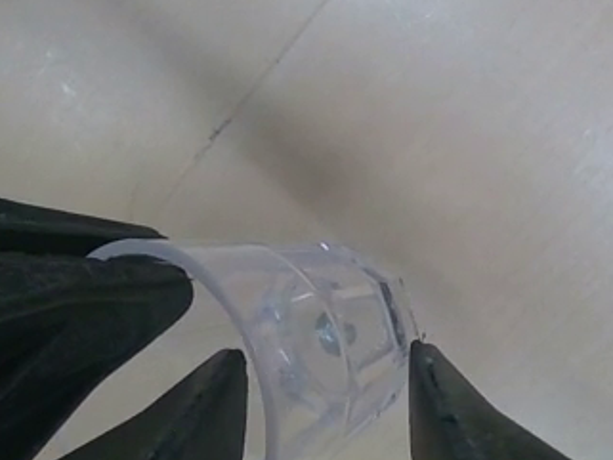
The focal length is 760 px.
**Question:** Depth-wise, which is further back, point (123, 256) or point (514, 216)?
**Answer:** point (514, 216)

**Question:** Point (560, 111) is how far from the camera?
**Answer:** about 252 millimetres

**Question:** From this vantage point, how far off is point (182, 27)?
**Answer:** about 279 millimetres

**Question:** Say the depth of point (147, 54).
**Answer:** about 284 millimetres

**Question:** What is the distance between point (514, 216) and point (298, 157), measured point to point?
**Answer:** about 80 millimetres

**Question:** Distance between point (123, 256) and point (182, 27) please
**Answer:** about 143 millimetres

